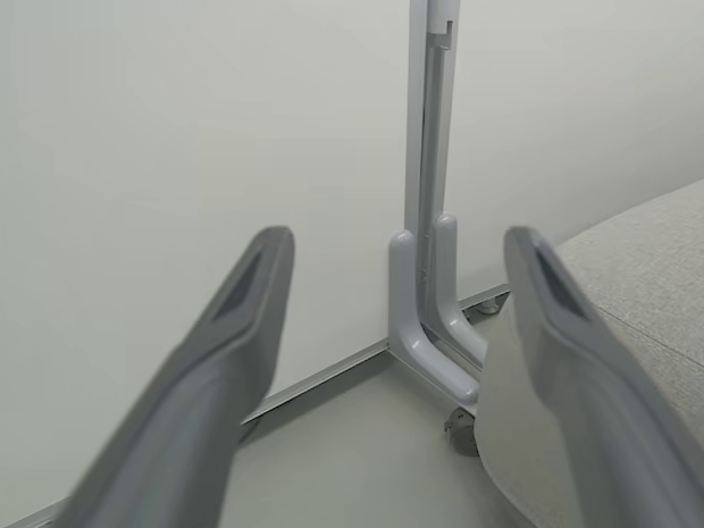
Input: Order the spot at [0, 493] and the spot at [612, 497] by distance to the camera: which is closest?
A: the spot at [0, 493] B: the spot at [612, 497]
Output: B
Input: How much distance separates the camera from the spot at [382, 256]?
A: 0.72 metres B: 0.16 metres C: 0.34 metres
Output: A
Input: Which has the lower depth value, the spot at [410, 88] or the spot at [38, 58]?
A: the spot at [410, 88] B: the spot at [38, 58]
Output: B
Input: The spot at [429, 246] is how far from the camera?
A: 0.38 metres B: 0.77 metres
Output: B
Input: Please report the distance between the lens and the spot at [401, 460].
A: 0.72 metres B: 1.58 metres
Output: A
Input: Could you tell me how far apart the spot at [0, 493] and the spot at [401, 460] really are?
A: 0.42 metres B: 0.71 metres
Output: A
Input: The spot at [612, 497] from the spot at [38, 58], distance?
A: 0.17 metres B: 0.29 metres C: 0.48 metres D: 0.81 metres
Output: C
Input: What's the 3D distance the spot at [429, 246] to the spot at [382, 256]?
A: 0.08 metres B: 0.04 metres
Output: A
